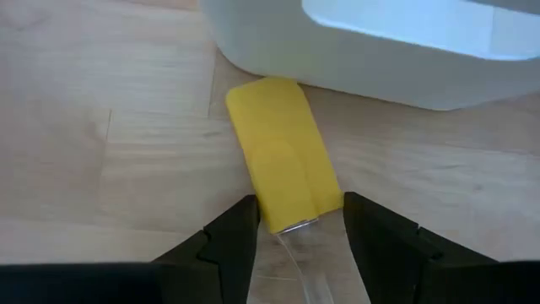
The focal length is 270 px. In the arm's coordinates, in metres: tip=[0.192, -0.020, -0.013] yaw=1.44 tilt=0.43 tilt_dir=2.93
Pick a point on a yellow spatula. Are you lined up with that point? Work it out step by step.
Yellow spatula: pixel (283, 176)
Going straight down, the gripper lands at: (297, 202)
Offset right in the picture ≈ -0.006 m
Offset up in the picture ≈ 0.010 m
Picture right, in the arm's axes = (cos(yaw), sin(yaw)) = (cos(1.44), sin(1.44)) = (0.130, 0.991)
Picture up, in the arm's axes = (-sin(yaw), cos(yaw)) = (-0.991, 0.130)
Move = offset right × picture right + offset up × picture up = -0.006 × (0.130, 0.991) + 0.010 × (-0.991, 0.130) = (-0.011, -0.005) m
Goal = tip + move = (0.192, -0.020) + (-0.011, -0.005) = (0.181, -0.025) m
Distance to move = √((-0.011)² + (-0.005)²) = 0.012 m
Lined up (within 0.02 m)? 0.012 < 0.02, so yes
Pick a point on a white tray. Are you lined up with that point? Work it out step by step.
White tray: pixel (370, 51)
Going straight down, the gripper lands at: (297, 202)
Offset right in the picture ≈ 0.015 m
Offset up in the picture ≈ 0.044 m
Picture right, in the arm's axes = (cos(yaw), sin(yaw)) = (cos(1.44), sin(1.44)) = (0.130, 0.991)
Picture up, in the arm's axes = (-sin(yaw), cos(yaw)) = (-0.991, 0.130)
Move = offset right × picture right + offset up × picture up = 0.015 × (0.130, 0.991) + 0.044 × (-0.991, 0.130) = (-0.042, 0.021) m
Goal = tip + move = (0.192, -0.020) + (-0.042, 0.021) = (0.150, 0.001) m
Distance to move = √((-0.042)² + 0.021²) = 0.047 m
Lined up (within 0.02 m)? 0.047 ≥ 0.02, so no
